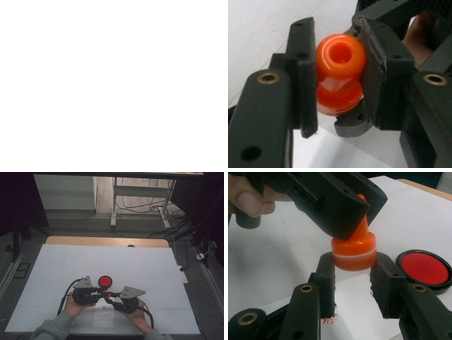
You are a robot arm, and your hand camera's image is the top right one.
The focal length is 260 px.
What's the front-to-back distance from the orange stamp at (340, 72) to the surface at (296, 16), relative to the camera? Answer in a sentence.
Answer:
Subtracting the depth of the orange stamp at (340, 72) from that of the surface at (296, 16) gives 0.190 metres.
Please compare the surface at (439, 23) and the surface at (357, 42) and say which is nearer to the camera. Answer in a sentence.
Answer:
Weighing the surface at (439, 23) against the surface at (357, 42) for camera distance, the nearer is the surface at (357, 42).
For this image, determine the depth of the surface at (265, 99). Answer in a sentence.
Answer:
The distance between the lens and the surface at (265, 99) is 0.066 metres.
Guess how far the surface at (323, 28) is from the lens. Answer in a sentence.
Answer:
The surface at (323, 28) appears at a camera distance of 0.284 metres.
